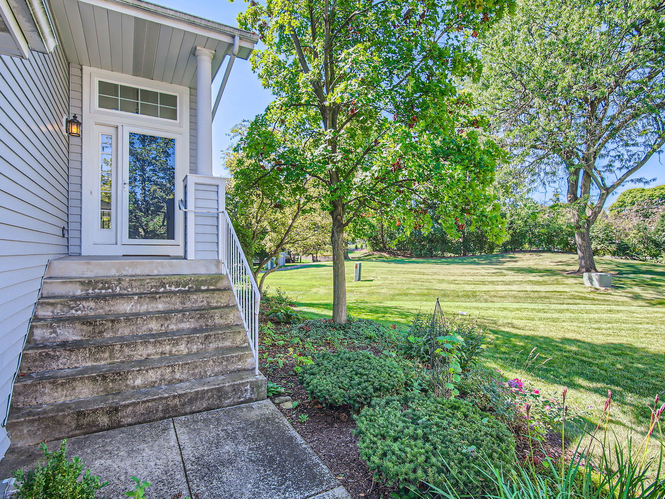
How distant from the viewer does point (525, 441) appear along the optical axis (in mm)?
2889

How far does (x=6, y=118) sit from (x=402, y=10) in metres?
5.61

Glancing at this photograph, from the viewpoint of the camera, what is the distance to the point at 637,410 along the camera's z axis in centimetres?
390

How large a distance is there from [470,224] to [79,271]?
5378 millimetres

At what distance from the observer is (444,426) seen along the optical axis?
2400 millimetres

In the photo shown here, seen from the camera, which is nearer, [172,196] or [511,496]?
[511,496]

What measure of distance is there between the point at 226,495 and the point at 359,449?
96 centimetres

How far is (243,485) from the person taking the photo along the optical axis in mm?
2042

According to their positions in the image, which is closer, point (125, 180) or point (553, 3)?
point (125, 180)

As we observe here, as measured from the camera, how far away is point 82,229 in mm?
4780

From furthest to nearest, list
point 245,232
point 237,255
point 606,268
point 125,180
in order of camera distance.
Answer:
1. point 606,268
2. point 245,232
3. point 125,180
4. point 237,255

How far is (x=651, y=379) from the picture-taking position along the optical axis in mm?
4792

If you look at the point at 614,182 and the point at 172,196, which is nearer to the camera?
the point at 172,196

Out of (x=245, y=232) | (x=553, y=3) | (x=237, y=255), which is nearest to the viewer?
(x=237, y=255)

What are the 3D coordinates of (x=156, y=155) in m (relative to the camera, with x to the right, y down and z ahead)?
(-2.71, -1.45, 5.21)

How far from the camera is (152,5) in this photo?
3820 mm

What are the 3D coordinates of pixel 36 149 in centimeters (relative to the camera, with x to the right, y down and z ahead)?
(-286, -97, 325)

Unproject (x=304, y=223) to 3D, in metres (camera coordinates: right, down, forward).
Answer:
(-0.74, -0.69, 8.91)

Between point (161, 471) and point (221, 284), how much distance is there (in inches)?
87.4

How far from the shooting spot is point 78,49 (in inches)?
173

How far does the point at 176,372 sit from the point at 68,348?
91 centimetres

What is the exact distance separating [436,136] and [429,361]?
314cm

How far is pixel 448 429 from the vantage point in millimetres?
2360
